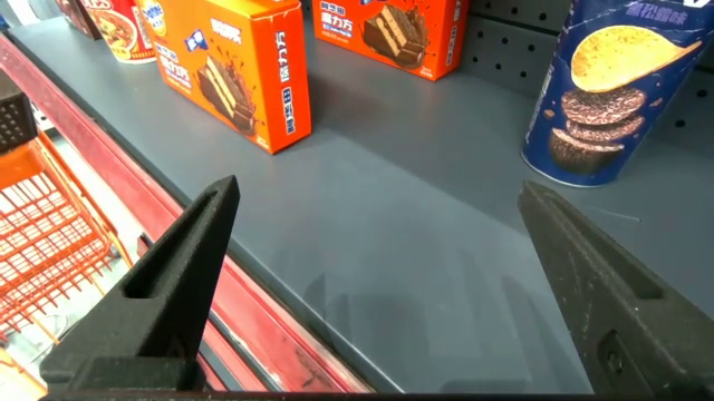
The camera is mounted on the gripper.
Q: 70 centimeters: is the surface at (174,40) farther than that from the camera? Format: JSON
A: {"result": false}
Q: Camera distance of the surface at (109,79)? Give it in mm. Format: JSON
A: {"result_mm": 391}
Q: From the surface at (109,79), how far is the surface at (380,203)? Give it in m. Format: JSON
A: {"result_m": 0.333}
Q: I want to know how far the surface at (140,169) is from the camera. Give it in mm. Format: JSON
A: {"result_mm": 288}
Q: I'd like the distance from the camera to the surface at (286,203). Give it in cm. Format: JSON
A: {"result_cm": 26.3}
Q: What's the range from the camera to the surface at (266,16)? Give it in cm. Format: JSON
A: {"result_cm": 23.6}
